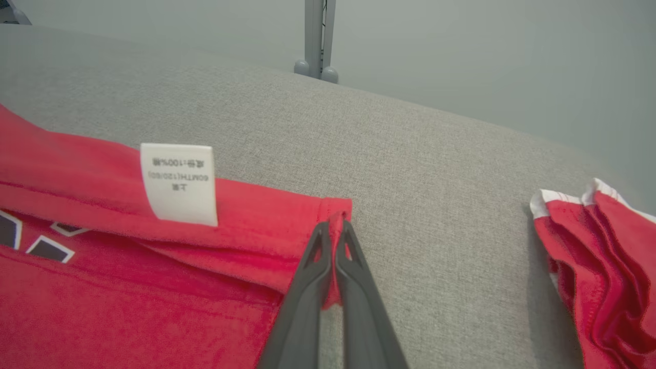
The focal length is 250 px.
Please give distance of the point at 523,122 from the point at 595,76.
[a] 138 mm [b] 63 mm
[a]
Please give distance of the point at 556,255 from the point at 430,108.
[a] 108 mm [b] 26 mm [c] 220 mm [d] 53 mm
[c]
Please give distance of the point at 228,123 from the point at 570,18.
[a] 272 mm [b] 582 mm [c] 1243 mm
[b]
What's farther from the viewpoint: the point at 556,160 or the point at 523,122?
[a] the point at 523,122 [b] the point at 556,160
[a]
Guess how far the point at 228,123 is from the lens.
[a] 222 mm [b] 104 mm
[a]
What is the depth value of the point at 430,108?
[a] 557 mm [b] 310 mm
[b]
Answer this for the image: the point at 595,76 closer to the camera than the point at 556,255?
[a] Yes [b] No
[b]
